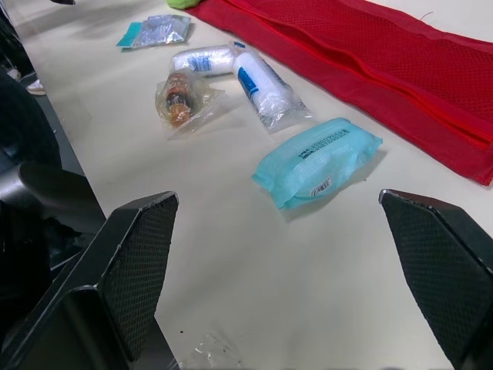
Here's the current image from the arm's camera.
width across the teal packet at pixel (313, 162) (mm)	51
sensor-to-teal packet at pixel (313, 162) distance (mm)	210
